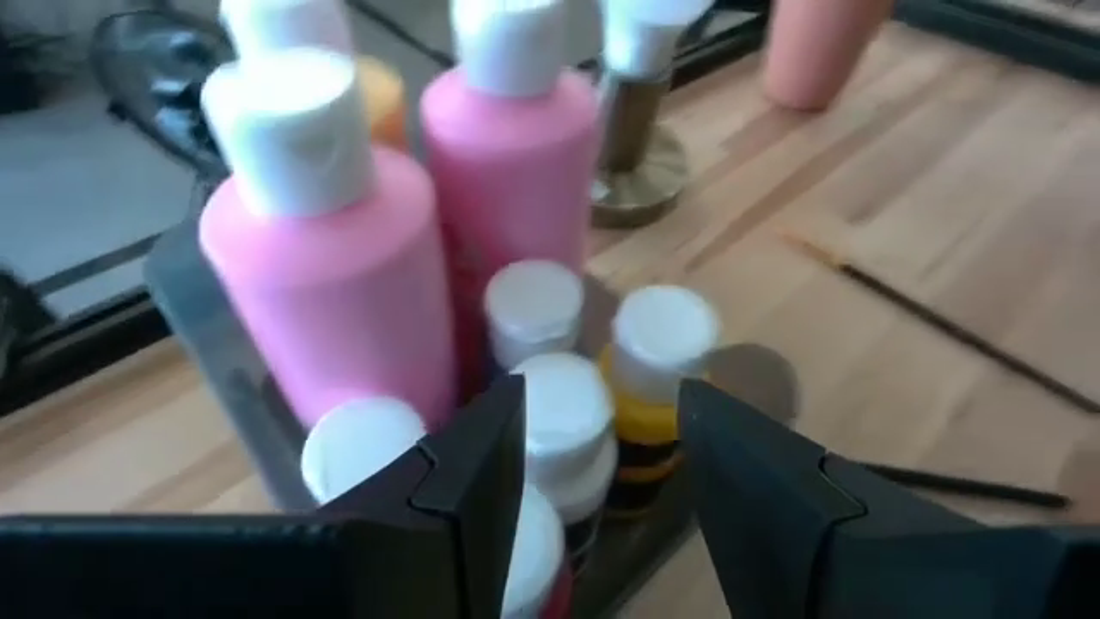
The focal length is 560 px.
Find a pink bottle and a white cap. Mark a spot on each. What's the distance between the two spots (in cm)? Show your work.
Pink bottle: pixel (318, 226), depth ≈ 10.9 cm
White cap: pixel (281, 100), depth ≈ 9.7 cm
Offset across the image ≈ 2.0 cm
Depth offset = 10.9 − 9.7 = 1.2 cm
Total distance = √(offset across the image² + depth offset²) = √(2.0² + 1.2²) = 2.3 cm
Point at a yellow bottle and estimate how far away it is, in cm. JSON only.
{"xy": [666, 327], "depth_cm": 14.6}
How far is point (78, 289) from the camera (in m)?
1.42
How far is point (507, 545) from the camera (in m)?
0.09
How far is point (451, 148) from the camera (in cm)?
14.6
